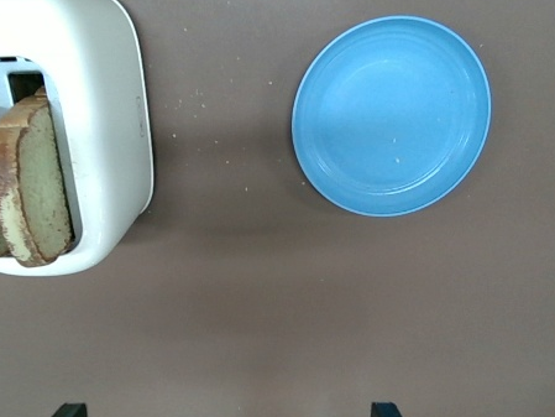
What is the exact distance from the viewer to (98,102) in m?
0.35

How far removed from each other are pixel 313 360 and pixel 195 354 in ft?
0.50

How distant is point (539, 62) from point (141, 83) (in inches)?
15.61

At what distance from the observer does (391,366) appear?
61.9cm

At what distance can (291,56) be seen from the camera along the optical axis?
48.5cm

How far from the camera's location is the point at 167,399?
2.062 feet

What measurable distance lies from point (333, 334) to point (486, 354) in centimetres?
20.2

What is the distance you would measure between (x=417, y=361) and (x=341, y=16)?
16.79 inches

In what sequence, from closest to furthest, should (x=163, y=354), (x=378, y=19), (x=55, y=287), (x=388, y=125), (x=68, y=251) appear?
(x=68, y=251)
(x=378, y=19)
(x=388, y=125)
(x=55, y=287)
(x=163, y=354)

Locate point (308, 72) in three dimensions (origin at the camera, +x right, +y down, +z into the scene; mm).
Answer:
(29, -129, 466)

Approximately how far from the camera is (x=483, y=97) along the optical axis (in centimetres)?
48.4

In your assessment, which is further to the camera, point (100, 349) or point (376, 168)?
point (100, 349)

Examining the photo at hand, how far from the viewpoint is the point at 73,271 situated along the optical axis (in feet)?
1.26

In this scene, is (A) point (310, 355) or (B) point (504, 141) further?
(A) point (310, 355)

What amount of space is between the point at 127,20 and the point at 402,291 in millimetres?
422

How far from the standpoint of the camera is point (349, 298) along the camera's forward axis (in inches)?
22.92

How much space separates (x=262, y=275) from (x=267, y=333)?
0.08m

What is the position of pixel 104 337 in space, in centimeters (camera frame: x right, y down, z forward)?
(-22.0, 16.3, 59.2)

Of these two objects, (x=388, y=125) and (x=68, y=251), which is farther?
(x=388, y=125)

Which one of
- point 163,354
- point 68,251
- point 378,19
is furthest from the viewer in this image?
point 163,354

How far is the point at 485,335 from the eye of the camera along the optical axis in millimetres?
605

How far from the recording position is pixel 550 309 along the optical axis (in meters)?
0.59

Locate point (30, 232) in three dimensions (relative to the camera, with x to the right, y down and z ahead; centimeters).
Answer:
(-15.8, 1.5, 30.0)
